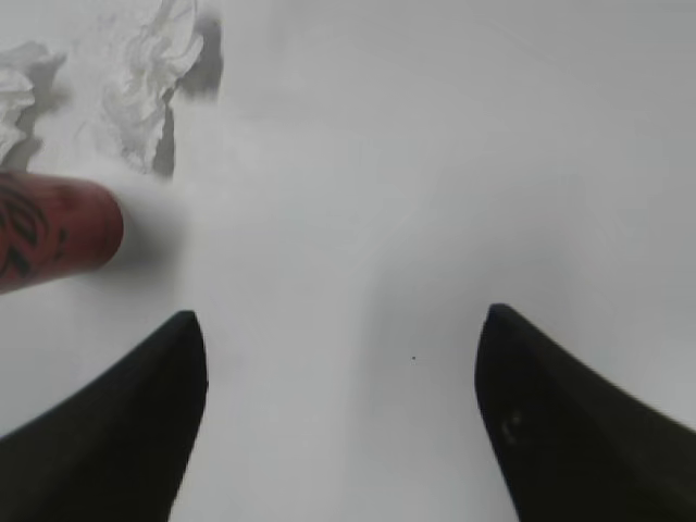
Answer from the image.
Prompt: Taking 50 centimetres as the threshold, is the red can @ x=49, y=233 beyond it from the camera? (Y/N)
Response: N

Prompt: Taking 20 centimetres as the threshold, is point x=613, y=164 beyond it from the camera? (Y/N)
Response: Y

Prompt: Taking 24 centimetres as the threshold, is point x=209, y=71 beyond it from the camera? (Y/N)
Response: Y

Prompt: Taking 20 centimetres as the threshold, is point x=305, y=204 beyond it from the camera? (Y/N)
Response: Y

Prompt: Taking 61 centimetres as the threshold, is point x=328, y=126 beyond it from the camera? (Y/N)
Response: N

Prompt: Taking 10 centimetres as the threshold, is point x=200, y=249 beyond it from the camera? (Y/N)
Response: Y

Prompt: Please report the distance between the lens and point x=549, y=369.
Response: 9.1 centimetres

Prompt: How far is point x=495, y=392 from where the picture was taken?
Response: 11.0 centimetres

